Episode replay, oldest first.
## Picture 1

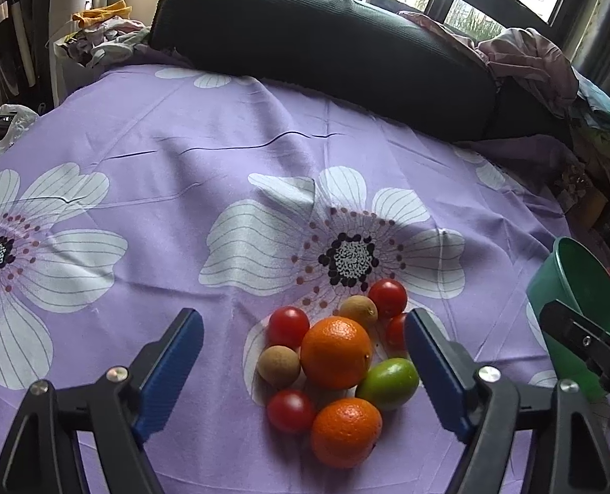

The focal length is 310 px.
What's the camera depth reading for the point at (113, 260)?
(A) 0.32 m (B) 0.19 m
B
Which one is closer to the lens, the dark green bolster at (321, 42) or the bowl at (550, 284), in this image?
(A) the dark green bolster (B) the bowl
B
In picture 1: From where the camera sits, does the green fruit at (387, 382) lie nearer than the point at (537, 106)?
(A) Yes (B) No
A
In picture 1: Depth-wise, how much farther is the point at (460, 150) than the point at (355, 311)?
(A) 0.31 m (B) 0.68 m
A
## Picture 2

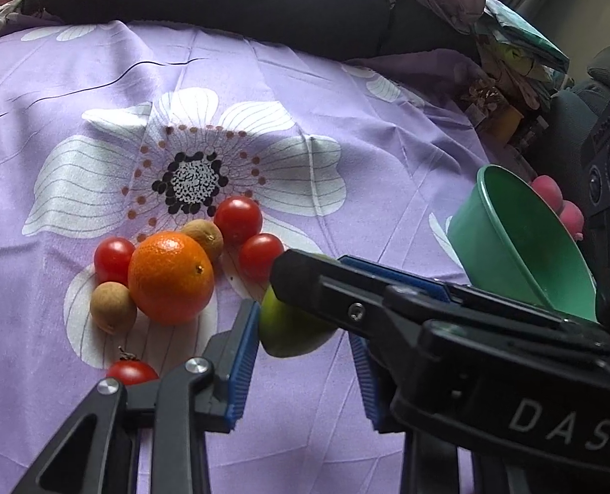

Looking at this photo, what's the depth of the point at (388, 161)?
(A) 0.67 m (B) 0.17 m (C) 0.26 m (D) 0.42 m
C
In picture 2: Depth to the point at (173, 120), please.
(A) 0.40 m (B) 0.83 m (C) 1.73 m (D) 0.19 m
D
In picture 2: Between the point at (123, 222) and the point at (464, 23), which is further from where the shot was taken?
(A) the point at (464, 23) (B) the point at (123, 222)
A
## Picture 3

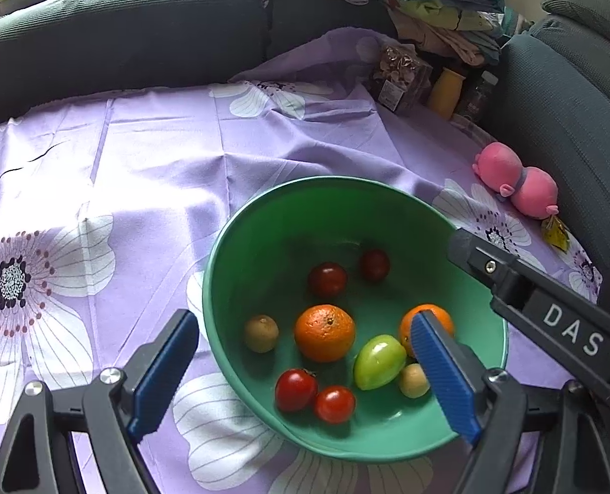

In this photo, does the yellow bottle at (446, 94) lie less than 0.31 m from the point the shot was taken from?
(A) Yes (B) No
B
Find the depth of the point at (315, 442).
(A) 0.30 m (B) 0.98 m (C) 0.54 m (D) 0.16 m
D
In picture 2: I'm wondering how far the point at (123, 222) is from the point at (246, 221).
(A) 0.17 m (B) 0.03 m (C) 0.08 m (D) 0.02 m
C
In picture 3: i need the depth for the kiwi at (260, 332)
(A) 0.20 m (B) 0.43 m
A
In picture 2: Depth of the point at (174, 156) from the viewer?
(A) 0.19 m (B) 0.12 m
A
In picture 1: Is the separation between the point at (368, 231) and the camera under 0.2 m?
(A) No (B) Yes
A
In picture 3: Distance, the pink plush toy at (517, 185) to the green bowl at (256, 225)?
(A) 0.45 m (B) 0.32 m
A
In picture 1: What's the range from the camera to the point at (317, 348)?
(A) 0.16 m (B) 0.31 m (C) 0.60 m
A
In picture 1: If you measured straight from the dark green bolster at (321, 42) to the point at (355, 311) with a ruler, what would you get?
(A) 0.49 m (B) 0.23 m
A
